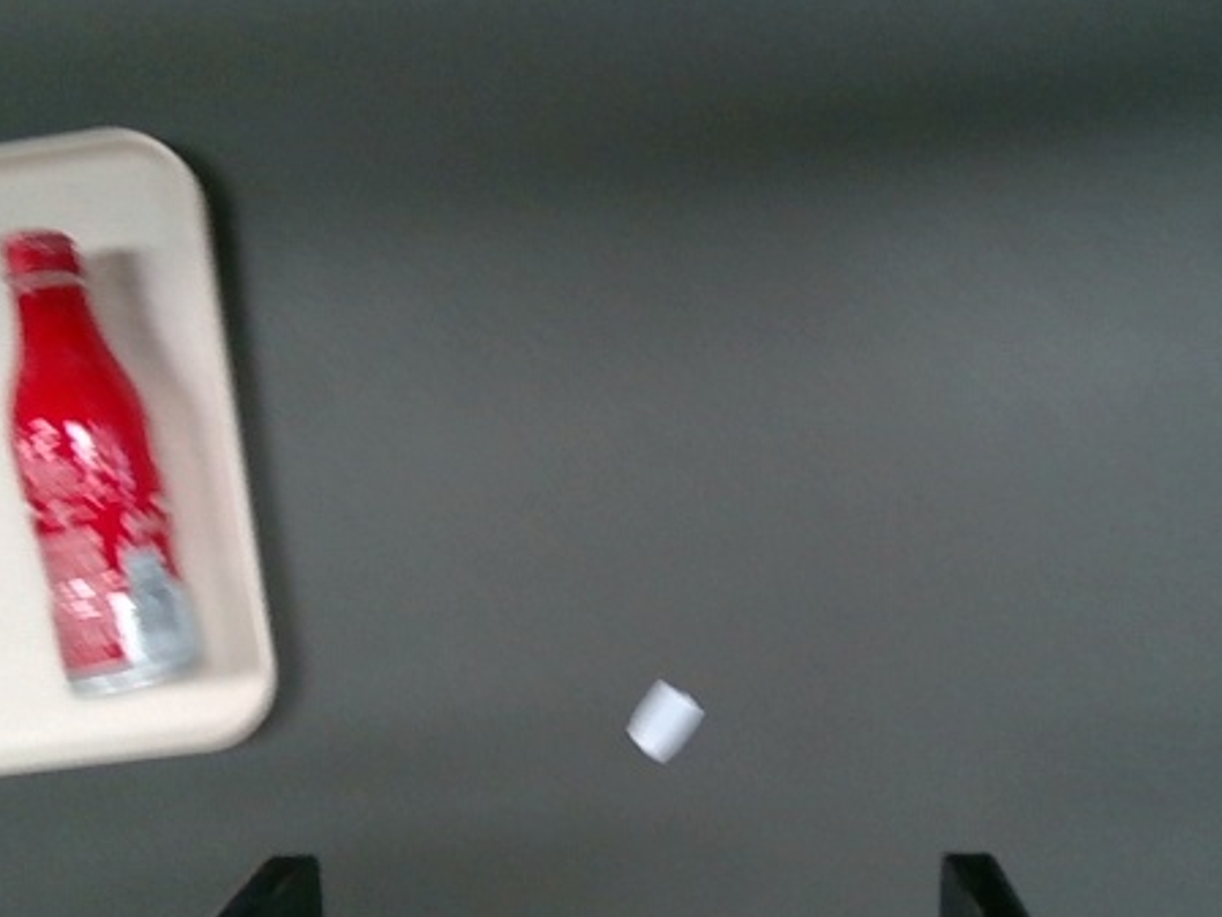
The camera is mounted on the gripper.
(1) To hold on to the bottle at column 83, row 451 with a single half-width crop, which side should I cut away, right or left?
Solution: right
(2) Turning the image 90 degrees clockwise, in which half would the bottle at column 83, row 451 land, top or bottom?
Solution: top
